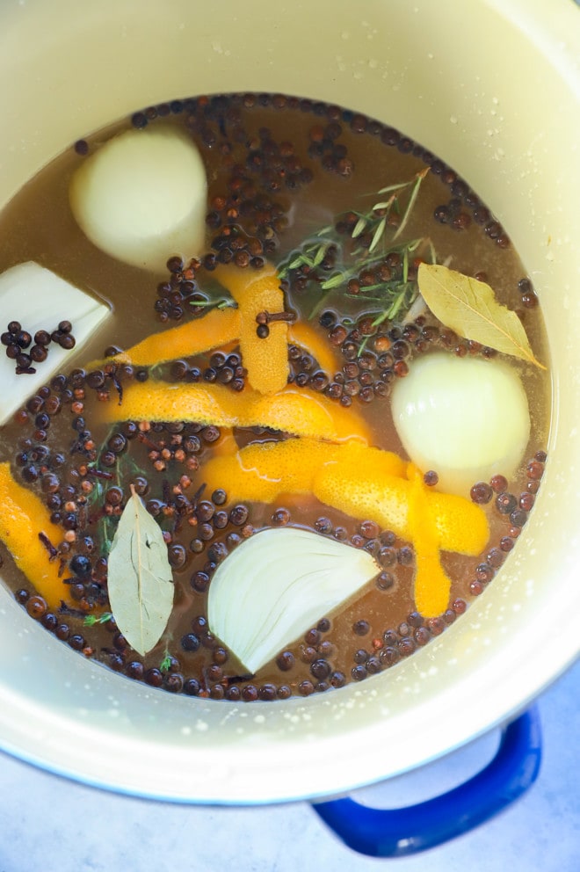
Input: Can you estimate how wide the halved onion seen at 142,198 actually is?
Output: 0.062 m.
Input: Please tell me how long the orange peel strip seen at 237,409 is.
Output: 0.113 m.
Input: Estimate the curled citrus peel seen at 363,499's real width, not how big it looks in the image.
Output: 0.030 m.
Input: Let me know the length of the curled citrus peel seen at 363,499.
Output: 0.124 m.
